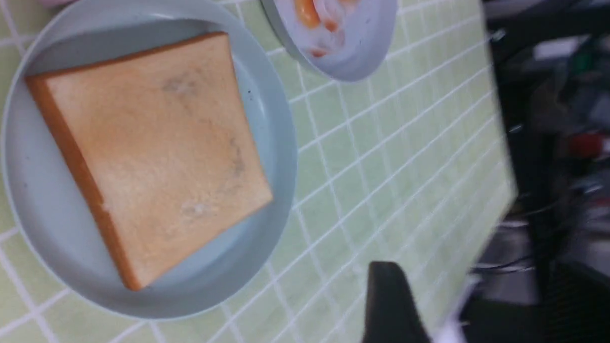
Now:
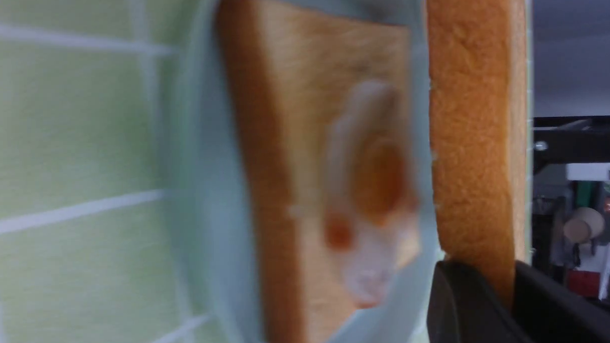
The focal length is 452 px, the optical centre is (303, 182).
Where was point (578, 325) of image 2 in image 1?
on the gripper
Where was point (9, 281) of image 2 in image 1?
[7, 270]
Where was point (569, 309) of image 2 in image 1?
on the gripper
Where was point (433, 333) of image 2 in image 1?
on the gripper
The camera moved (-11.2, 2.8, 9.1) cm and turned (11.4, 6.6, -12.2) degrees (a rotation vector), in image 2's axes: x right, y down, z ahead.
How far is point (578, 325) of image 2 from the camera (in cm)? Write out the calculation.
Match in image 1: it moves with the camera, so can't triangulate
Depth by eye ≈ 8.3 cm
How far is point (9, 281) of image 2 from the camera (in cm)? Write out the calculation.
Match in image 1: (7, 270)
Lens distortion: small
Corrected for the turn = (7, 270) rotated by (-11.4, -6.6, 12.2) degrees = (-116, 299)
Disparity in x = -116 − 9 = -125 px
Pixels from centre = -116 − 303 = -419 px
Depth = (focal length × move right − pixels from centre × move ahead) ÷ disparity = (452 × (-11.2) − (-419) × 9.1) ÷ (-125) = (-5062.4 − (-3812.9)) ÷ (-125) = -1249.5 ÷ (-125) = 10.0 cm
